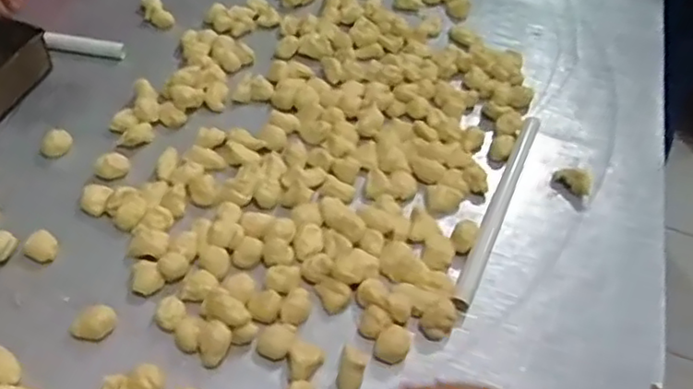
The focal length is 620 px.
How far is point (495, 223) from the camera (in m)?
0.658
